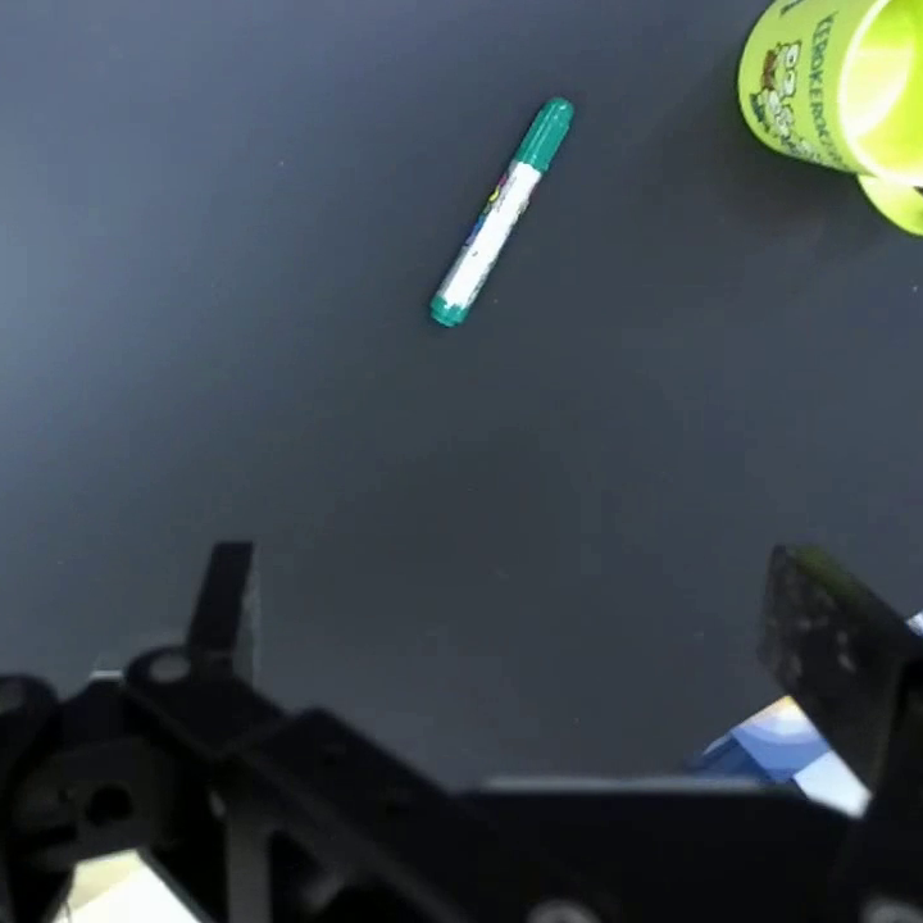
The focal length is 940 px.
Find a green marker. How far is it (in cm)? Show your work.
Location: (501, 213)
Endpoints: (440, 323), (564, 100)
Apparent size = sqrt((564 - 440)^2 + (323 - 100)^2) = 255 px
Physical size ≈ 12.0 cm
Distance from the camera = focal length * physical size / apparent size = 940 * 12.0 / 255 = 44.2 cm
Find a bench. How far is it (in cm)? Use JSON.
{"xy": [155, 322], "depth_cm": 49.3}
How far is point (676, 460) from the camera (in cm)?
54.2
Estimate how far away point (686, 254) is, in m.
0.492
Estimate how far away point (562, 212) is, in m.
0.479
